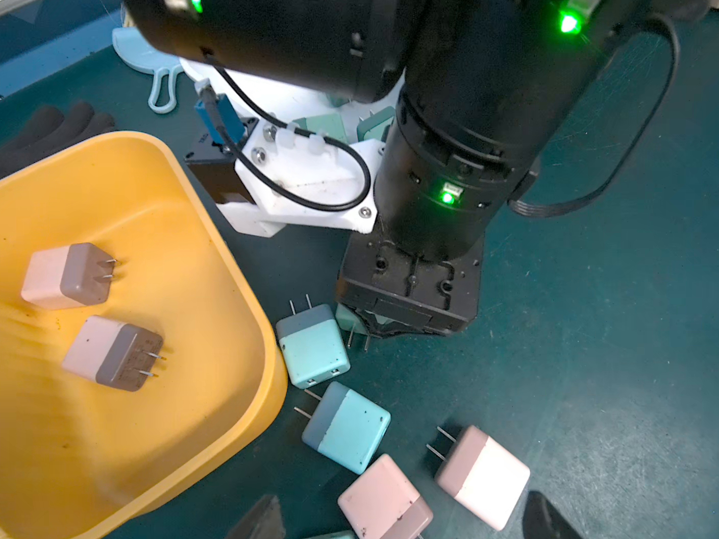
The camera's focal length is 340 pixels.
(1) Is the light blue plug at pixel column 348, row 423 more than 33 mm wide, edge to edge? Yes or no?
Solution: Yes.
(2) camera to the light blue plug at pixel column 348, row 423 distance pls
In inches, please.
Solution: Approx. 8.4 in.
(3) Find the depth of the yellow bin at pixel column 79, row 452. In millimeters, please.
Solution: Approx. 224 mm.
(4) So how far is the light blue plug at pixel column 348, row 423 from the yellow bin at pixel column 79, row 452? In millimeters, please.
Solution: Approx. 180 mm.
